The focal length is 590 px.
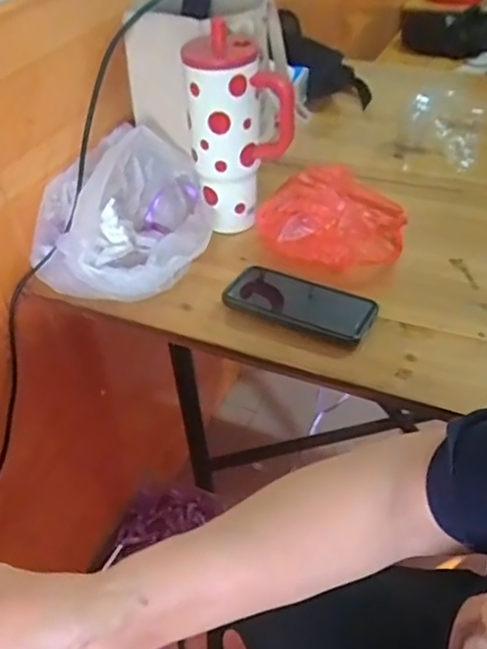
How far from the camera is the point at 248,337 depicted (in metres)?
0.644

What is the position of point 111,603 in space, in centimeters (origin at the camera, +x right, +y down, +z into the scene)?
(-6.8, 14.5, 29.8)

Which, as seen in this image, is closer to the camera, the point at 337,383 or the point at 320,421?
the point at 337,383

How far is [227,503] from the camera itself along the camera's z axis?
1195 millimetres

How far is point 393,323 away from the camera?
2.107 ft

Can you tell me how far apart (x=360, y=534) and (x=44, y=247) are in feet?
1.774

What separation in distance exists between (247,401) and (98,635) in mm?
1174

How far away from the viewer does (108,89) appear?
0.870m

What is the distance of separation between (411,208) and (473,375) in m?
0.294

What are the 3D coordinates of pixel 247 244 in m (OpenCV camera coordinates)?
(0.006, -0.099, 0.750)

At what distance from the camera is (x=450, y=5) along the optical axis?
2066 millimetres

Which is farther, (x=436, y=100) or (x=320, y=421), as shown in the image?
(x=320, y=421)

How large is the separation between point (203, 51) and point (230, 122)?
77 millimetres

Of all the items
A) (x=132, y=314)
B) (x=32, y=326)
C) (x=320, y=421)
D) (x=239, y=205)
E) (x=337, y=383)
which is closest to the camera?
(x=337, y=383)

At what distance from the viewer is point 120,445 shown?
44.69 inches

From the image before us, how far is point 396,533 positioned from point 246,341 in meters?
0.307

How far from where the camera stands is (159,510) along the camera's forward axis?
3.843 ft

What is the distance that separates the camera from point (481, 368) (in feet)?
1.942

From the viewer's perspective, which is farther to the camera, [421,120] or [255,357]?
[421,120]

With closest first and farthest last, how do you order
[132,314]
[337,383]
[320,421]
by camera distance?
[337,383] → [132,314] → [320,421]

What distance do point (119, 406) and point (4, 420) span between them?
0.341m

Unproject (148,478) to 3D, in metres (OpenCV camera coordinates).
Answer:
(-0.196, 0.318, 1.206)

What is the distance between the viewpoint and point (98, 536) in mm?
1101
